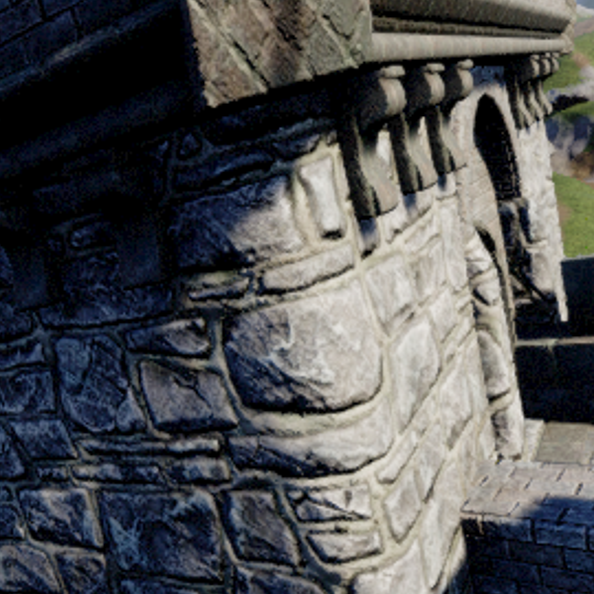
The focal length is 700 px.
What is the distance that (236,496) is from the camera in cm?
473

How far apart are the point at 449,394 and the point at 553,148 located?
59.1 metres

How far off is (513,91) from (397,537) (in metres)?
6.93

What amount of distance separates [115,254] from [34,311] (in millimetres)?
963

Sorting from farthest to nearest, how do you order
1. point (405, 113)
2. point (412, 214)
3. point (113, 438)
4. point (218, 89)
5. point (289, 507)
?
point (412, 214)
point (405, 113)
point (113, 438)
point (289, 507)
point (218, 89)

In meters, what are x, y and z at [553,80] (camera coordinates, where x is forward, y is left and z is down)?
(70.28, -22.16, -18.89)

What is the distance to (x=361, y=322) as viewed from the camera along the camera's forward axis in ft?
15.0

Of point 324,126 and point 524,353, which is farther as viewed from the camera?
point 524,353

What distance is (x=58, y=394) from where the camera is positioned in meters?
5.18

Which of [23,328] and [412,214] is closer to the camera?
[23,328]

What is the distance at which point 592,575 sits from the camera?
5.40 meters

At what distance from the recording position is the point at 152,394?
4.78 metres

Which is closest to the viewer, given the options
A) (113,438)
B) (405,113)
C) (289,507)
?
(289,507)

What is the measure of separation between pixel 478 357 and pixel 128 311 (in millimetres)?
3730

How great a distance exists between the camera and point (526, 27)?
9023 mm

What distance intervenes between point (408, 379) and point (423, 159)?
5.52 feet

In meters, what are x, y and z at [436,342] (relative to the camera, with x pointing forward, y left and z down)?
(5.93, -1.08, 0.40)

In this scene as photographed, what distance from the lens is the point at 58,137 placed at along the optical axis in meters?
3.99

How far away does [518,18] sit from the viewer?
8.21 metres

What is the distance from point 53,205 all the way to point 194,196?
3.71ft

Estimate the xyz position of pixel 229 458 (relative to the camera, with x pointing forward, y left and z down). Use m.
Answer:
(4.67, 0.47, 1.11)

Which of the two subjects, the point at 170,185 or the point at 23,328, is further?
the point at 23,328

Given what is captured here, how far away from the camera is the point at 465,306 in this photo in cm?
684
